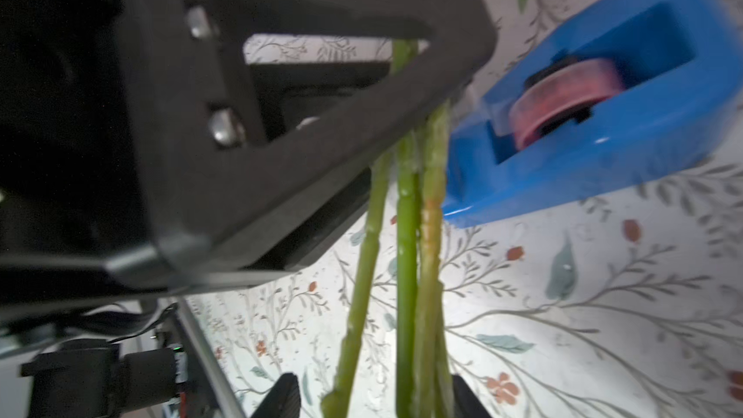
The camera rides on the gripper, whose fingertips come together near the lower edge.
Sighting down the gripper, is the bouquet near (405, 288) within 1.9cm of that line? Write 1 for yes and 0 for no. 0
